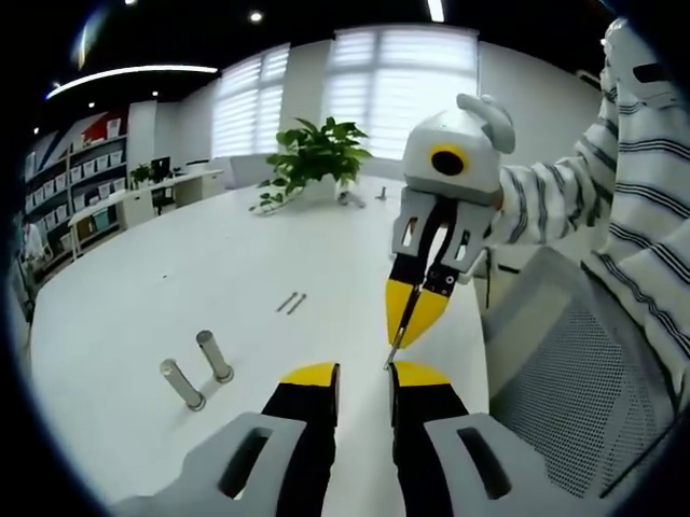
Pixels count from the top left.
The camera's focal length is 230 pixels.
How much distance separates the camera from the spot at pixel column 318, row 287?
Close to 388 mm.
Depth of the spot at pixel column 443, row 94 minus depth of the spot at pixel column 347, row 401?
It's 1596 mm farther away.
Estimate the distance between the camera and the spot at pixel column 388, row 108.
It's about 2067 mm away.
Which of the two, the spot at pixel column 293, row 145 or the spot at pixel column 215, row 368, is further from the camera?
The spot at pixel column 293, row 145.
